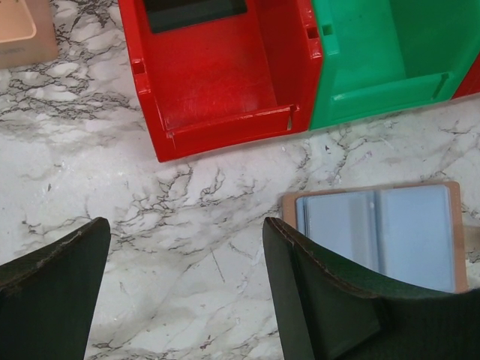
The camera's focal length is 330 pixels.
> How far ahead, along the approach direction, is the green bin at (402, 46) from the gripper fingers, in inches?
Approximately 7.5 inches
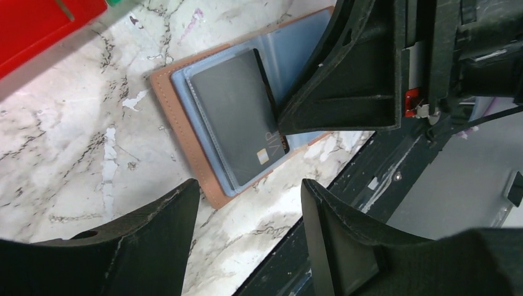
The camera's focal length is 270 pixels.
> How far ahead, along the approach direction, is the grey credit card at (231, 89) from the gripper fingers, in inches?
Approximately 2.6 inches
